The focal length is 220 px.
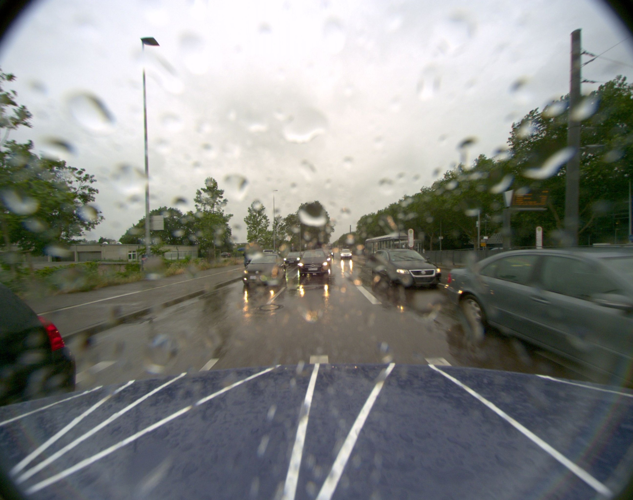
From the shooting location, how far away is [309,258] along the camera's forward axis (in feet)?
49.9

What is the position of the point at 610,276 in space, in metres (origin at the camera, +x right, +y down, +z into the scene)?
(3.03, 0.25, 2.30)

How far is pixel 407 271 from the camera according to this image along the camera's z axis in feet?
25.3

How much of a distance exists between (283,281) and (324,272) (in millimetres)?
2463

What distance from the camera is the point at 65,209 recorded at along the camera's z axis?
8061mm

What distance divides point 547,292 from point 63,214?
13460mm

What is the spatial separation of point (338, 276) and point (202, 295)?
739 cm

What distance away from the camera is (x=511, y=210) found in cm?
1010

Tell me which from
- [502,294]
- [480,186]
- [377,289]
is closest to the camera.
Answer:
[502,294]

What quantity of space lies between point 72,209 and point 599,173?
1524 inches

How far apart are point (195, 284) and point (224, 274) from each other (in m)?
4.30

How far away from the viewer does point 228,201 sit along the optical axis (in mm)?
20826

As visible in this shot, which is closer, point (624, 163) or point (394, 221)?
point (624, 163)

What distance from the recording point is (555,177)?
28029mm

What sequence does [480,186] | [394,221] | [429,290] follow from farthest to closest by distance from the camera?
[394,221], [480,186], [429,290]

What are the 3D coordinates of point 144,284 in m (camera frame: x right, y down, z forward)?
(-8.06, 1.50, 10.35)

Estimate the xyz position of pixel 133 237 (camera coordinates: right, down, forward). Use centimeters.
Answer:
(-5885, -491, 7101)

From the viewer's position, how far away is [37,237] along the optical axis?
2520 cm

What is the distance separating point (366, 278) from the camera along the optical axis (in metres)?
12.5

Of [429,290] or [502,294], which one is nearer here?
[502,294]

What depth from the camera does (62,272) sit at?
1731 centimetres

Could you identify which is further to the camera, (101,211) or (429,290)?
(101,211)

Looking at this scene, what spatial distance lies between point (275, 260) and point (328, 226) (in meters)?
68.3
